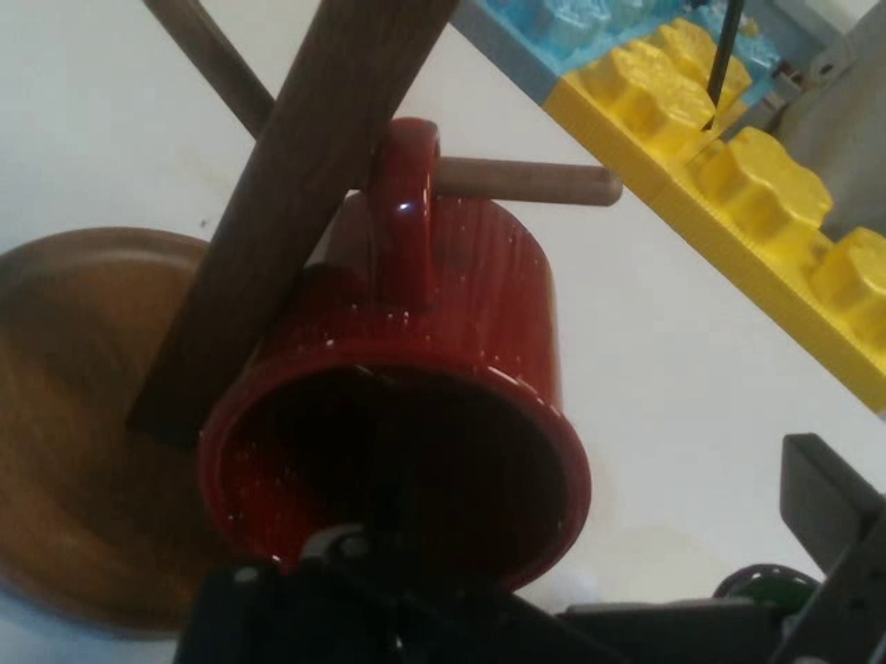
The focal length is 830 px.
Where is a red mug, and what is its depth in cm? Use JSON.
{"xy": [352, 411], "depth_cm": 27.4}
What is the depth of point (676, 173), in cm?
83.4
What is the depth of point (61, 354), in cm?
26.8
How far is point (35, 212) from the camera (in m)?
0.314
